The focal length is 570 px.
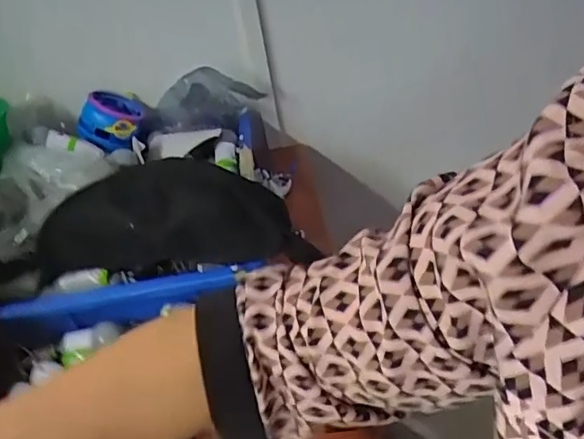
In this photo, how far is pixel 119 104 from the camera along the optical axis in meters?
0.767

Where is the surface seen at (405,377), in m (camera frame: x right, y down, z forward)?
(0.055, 0.077, 0.278)

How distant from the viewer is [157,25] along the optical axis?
1.781ft

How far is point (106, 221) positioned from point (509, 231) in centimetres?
46.5

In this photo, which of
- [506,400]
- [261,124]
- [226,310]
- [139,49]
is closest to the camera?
[506,400]

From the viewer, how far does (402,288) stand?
259 mm

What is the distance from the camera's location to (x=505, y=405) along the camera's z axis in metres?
0.233

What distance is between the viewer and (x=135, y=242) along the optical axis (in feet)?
1.911

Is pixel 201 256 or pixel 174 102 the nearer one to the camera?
pixel 201 256

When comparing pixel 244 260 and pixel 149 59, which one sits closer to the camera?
pixel 244 260

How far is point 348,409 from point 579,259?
0.182 metres

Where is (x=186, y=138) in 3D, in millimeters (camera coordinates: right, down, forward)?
(-136, -104, 737)

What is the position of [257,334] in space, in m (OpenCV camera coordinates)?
(-0.020, 0.067, 0.337)

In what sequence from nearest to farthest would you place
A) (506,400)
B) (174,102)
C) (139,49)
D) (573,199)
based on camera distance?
(573,199) < (506,400) < (139,49) < (174,102)

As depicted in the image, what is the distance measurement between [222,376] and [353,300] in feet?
0.481

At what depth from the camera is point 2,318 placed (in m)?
0.559

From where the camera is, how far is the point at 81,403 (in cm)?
31.6

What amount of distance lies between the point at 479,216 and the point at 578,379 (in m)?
0.067

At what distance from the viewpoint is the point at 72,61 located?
2.608 feet

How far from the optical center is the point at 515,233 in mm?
190

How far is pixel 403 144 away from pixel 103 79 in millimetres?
462

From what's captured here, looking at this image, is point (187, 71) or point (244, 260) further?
point (187, 71)

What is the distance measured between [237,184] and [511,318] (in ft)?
1.311
